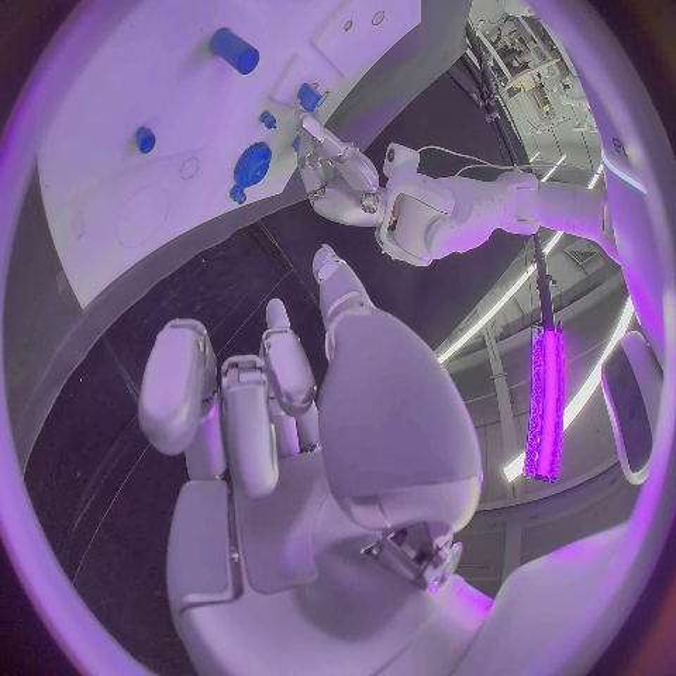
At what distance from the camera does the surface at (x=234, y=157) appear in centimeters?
18.1 cm from the camera.
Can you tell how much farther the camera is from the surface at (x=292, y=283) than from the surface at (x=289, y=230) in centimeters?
Just about 14.8 cm.
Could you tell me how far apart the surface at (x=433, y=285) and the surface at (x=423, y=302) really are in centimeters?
Around 10.6 cm.
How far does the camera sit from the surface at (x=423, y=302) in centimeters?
Around 110.3 cm.
